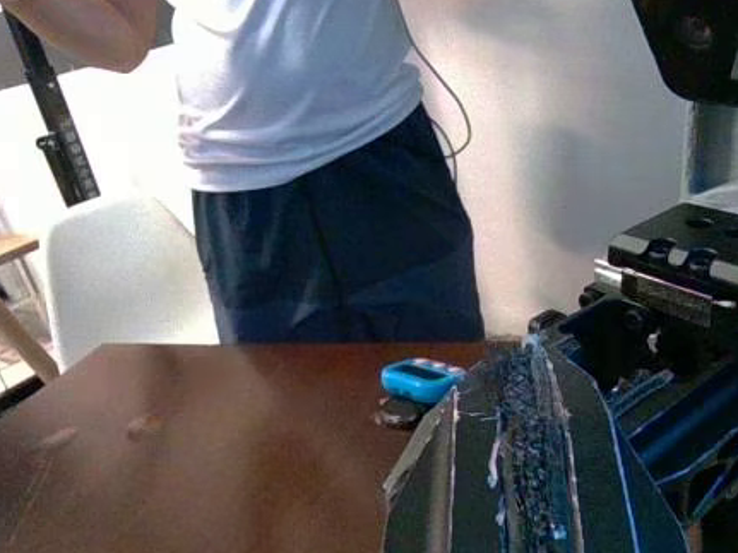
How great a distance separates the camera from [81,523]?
0.555 metres

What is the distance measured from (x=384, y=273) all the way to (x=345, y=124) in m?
0.190

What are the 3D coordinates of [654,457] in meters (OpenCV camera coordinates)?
(0.051, 0.032, 0.122)

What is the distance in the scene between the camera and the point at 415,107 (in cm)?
88.5

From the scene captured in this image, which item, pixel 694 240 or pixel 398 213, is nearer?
pixel 694 240

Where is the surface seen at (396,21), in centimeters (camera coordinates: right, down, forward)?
(3.5, -31.8, 85.4)

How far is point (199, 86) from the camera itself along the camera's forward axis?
2.703ft

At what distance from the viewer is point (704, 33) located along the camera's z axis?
136 millimetres

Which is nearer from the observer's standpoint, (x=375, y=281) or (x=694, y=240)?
(x=694, y=240)

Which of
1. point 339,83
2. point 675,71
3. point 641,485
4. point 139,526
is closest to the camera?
point 641,485

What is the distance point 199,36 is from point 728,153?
2.445 ft

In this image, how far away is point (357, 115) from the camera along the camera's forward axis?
82.7 centimetres

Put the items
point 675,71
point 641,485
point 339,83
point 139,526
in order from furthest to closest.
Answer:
point 339,83, point 139,526, point 675,71, point 641,485

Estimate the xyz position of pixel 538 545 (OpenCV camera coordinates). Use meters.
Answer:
(0.017, 0.027, 0.070)

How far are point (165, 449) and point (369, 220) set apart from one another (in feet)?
1.202

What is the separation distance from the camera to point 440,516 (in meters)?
0.075

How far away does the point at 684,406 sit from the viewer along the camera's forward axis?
131 millimetres

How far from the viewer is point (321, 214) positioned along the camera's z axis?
0.835 m

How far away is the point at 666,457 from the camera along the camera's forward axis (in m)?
0.122

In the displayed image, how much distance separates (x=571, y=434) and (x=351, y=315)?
31.21 inches

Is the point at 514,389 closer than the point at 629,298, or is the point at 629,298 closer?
the point at 514,389

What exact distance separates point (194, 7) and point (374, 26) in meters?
0.208

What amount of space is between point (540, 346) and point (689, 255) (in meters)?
0.065
